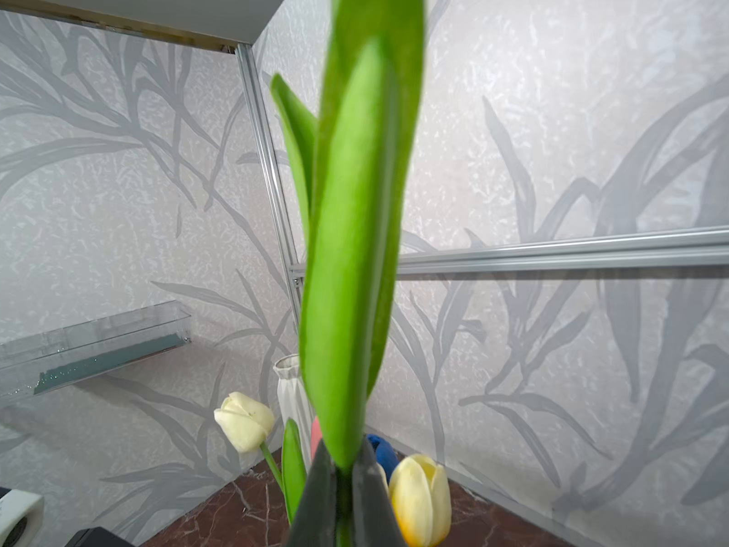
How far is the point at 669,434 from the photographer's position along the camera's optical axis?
386mm

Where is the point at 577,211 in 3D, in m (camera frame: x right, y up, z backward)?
(0.257, 0.071, -0.398)

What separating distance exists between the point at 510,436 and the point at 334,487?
1.824 ft

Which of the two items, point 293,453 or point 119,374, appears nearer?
point 293,453

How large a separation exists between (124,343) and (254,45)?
28.44 inches

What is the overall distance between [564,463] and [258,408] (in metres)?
0.48

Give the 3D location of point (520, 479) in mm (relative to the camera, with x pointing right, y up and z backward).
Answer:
(256, -321, -530)

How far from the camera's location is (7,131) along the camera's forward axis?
0.49m

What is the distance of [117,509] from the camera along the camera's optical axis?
584 millimetres

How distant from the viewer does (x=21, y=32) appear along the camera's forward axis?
505mm

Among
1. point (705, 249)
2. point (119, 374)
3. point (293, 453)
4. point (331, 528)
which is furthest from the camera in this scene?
point (119, 374)

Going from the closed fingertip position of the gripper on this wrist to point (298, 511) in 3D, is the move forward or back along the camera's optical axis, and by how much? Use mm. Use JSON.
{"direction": "back", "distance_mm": 29}

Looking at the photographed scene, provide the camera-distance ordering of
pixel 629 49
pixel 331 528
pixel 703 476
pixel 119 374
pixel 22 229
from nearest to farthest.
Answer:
pixel 331 528 → pixel 629 49 → pixel 703 476 → pixel 22 229 → pixel 119 374

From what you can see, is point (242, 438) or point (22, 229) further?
point (22, 229)

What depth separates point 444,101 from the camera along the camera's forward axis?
478 millimetres

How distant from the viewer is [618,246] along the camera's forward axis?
1.127 ft

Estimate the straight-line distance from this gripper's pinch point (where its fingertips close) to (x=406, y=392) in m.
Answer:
0.62

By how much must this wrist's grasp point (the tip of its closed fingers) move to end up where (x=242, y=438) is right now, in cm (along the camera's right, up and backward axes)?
(-8.1, -6.2, -12.4)

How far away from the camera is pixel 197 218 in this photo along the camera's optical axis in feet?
2.31

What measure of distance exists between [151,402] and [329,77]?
2.597ft

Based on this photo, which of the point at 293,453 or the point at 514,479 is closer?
the point at 293,453

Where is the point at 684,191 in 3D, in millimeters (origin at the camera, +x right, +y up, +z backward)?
(317, 76, -335)

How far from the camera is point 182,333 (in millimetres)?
576

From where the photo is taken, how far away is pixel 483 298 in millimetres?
508

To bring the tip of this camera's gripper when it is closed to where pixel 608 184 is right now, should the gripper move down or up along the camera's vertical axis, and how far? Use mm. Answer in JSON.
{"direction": "up", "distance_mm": 145}

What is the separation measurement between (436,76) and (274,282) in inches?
23.32

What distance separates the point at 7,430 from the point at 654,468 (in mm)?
979
